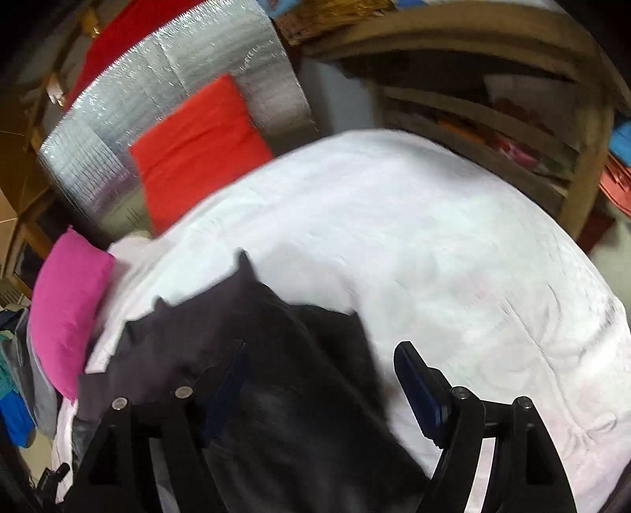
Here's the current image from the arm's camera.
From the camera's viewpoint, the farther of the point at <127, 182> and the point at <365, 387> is the point at <127, 182>.
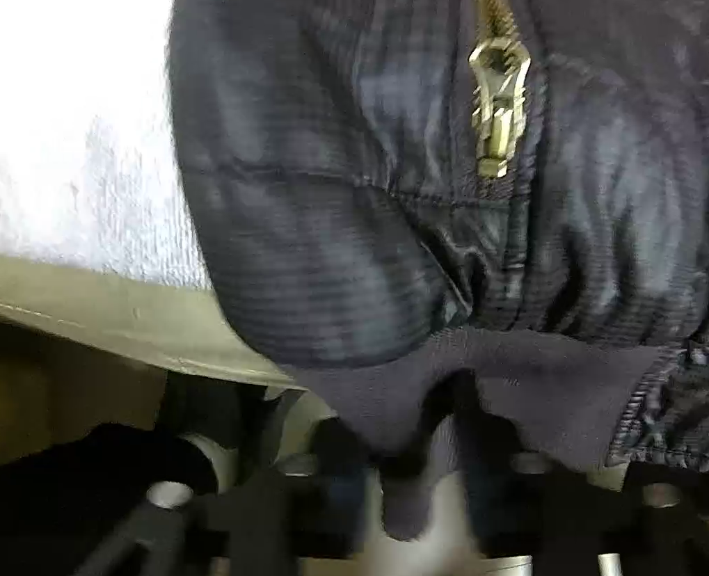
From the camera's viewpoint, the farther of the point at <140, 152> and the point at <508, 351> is the point at <508, 351>.
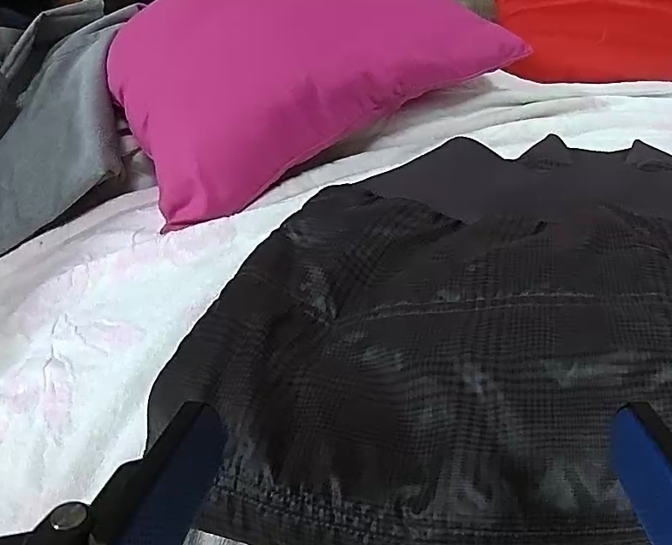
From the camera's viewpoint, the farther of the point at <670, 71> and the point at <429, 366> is the point at <670, 71>.
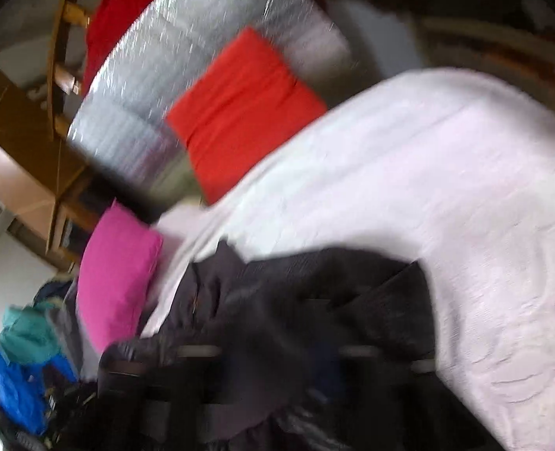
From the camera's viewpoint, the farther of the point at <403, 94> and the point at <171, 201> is the point at <171, 201>.
